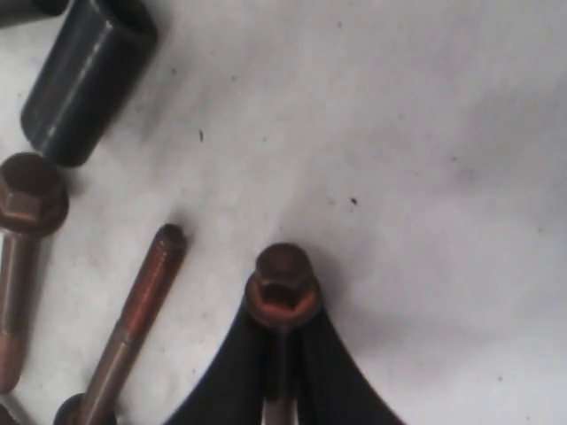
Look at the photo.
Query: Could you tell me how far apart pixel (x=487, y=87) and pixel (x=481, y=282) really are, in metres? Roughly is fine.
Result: Measured in 3D, the distance from pixel (x=487, y=87) to pixel (x=481, y=282) is 0.05 metres.
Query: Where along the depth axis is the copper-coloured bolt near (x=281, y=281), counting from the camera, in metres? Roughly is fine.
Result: The copper-coloured bolt near (x=281, y=281) has a depth from the camera of 0.10 metres.
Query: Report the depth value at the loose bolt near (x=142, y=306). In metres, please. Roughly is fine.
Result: The z-distance from the camera to the loose bolt near (x=142, y=306) is 0.12 metres.
